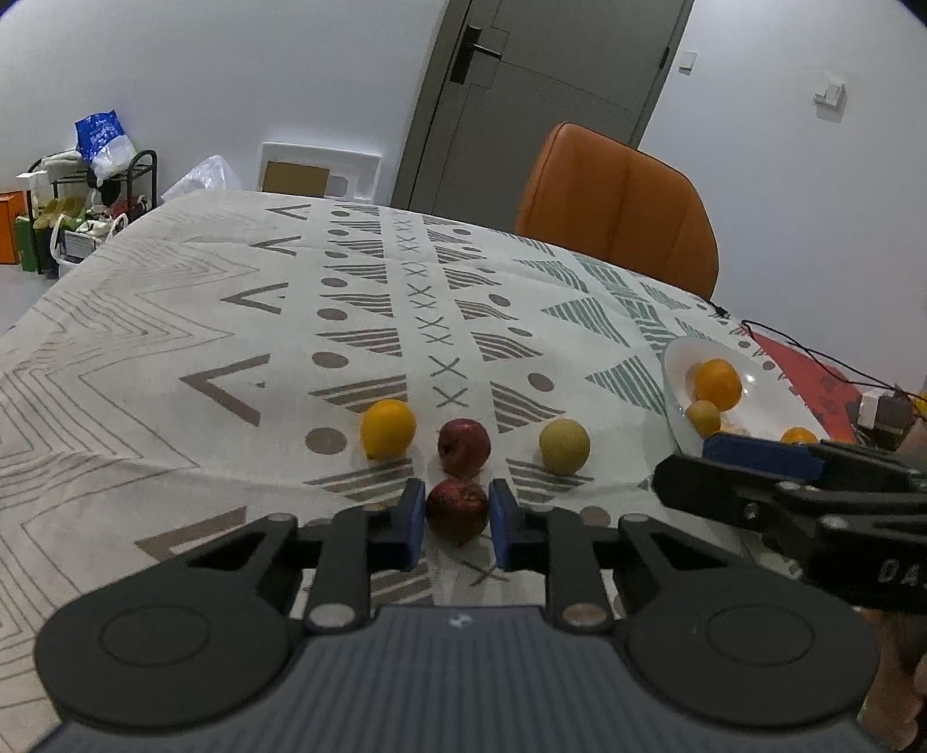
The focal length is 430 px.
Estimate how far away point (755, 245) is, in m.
0.948
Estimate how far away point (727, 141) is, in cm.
100.8
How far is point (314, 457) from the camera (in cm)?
17.6
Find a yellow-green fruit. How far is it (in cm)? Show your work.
Location: (565, 440)
Edge pixels: (564, 419), (564, 474)
Span in the image = 474 - 419 = 55 px
Physical span ≈ 2.8 cm
Depth = focal length · physical span / span in the image = 430 · 2.8 / 55 = 21.9 cm
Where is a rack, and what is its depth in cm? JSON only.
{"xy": [143, 165], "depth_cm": 115.3}
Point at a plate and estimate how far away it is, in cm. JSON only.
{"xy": [767, 409], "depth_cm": 30.5}
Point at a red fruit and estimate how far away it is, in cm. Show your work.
Location: (464, 445)
Edge pixels: (438, 448), (491, 448)
Span in the image = 491 - 438 = 53 px
Physical span ≈ 2.3 cm
Depth = focal length · physical span / span in the image = 430 · 2.3 / 53 = 18.7 cm
